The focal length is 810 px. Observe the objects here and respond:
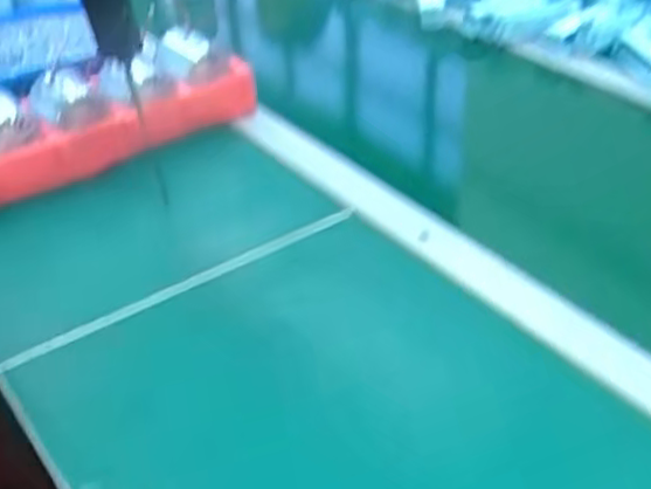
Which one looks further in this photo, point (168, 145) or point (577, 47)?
point (577, 47)

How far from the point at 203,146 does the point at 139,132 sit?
7.8 cm

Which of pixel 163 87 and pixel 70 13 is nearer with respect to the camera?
pixel 163 87

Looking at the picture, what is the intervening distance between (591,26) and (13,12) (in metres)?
0.704

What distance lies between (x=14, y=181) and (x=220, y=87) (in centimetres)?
20.5

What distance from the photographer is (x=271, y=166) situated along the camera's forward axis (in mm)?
688

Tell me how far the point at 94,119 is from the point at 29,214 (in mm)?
105

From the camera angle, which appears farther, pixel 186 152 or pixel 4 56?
pixel 4 56

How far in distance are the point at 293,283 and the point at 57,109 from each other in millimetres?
307

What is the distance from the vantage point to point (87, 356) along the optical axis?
549mm

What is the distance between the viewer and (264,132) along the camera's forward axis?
0.791 m

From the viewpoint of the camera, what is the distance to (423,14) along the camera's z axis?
1.011m

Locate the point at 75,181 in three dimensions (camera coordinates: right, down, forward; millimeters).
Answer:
(-225, -56, 726)

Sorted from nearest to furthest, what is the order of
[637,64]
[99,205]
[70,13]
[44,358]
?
[44,358], [99,205], [637,64], [70,13]

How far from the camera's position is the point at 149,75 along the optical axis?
0.755 m

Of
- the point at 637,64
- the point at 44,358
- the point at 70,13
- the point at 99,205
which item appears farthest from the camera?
the point at 70,13

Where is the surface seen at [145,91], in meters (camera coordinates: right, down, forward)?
(-0.166, -0.140, 0.746)

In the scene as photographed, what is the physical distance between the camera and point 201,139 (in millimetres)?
739

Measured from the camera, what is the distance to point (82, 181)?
0.719 meters

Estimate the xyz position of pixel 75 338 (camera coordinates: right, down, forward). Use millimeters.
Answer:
(-171, 64, 552)

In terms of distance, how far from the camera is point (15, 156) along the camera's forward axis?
68.3 centimetres

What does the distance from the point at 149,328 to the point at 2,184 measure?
0.782 feet
